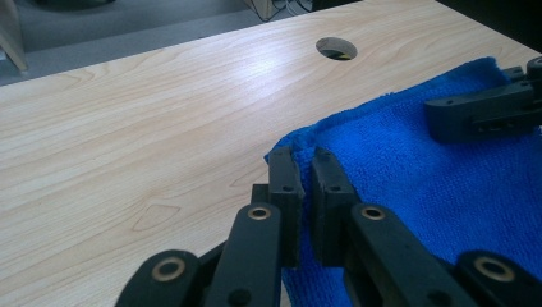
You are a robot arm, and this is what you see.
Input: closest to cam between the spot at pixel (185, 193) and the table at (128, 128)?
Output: the spot at pixel (185, 193)
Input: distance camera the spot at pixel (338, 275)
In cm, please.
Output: around 9.3 cm
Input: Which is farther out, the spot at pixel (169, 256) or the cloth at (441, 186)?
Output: the cloth at (441, 186)
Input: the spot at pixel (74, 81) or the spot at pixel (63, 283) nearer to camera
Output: the spot at pixel (63, 283)
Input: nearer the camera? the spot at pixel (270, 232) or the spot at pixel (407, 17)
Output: the spot at pixel (270, 232)
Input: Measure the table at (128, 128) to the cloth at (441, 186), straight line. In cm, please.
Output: around 22.2 cm
